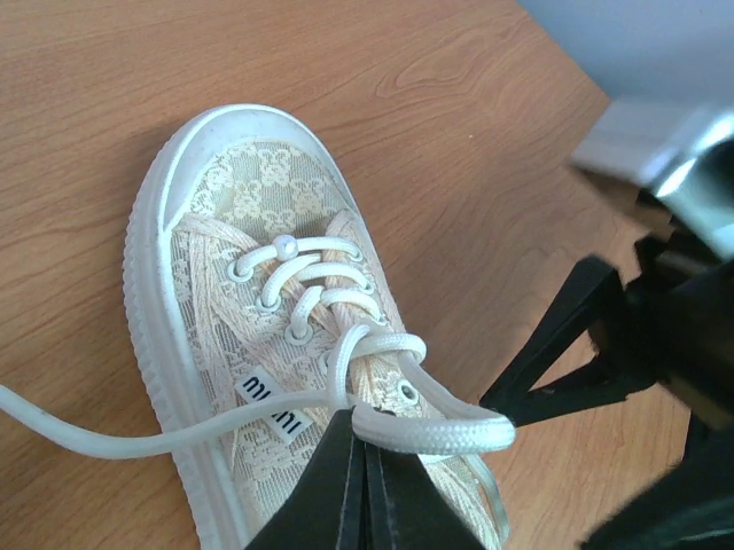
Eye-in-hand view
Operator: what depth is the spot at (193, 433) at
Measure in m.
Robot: About 0.131 metres.
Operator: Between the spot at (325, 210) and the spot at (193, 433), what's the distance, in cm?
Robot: About 10.0 centimetres.
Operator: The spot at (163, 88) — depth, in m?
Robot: About 0.236 metres.
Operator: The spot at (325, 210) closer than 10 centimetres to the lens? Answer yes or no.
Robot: No.
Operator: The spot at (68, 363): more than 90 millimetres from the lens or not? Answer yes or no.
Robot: Yes.
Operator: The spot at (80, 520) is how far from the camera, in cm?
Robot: About 14.3 centimetres.
